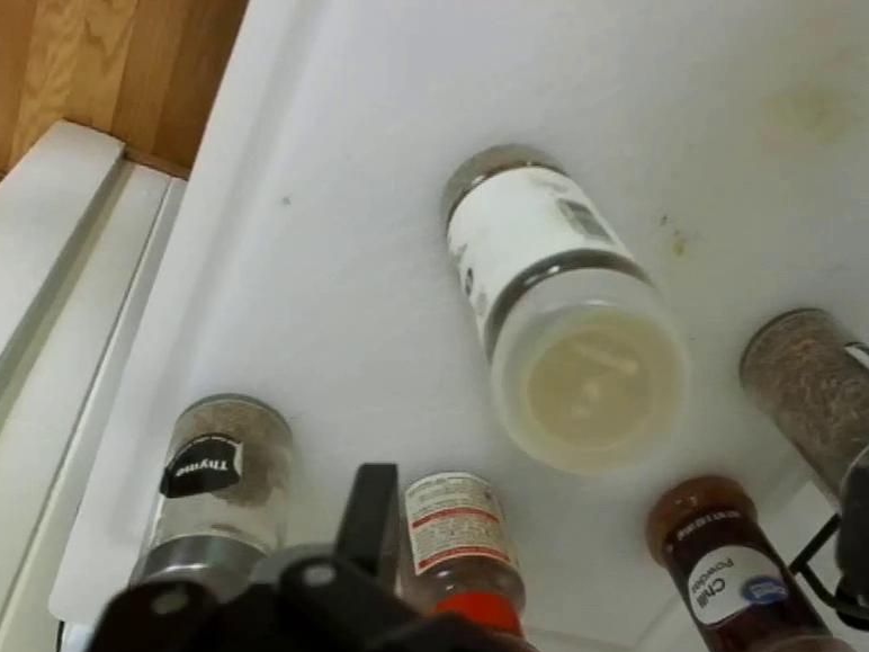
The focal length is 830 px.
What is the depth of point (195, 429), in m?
0.277
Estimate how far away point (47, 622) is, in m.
0.502
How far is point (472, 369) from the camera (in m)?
0.306
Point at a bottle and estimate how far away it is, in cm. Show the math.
Pixel: (582, 341)
Endpoints: (477, 330), (650, 280)
Size in pixels = √((650 - 477)² + (330 - 280)²) = 180 px
Actual size ≈ 4.2 cm
Depth = focal length × actual size / size in pixels = 830 × 4.2 / 180 = 19.4 cm
